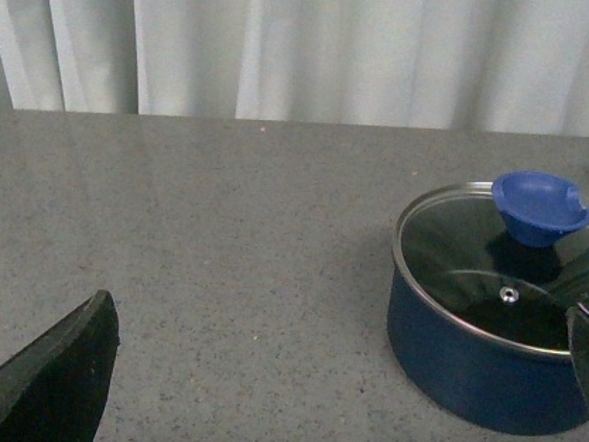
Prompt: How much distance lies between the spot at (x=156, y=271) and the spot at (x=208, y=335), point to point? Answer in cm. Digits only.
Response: 8.9

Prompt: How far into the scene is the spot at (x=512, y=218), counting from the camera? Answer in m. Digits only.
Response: 0.336

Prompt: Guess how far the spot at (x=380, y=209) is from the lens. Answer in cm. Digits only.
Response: 56.4

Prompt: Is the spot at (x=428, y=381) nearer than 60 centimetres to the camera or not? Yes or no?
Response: Yes.

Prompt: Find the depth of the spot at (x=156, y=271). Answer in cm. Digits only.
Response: 47.1

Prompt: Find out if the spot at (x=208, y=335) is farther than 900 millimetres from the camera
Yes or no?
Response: No.

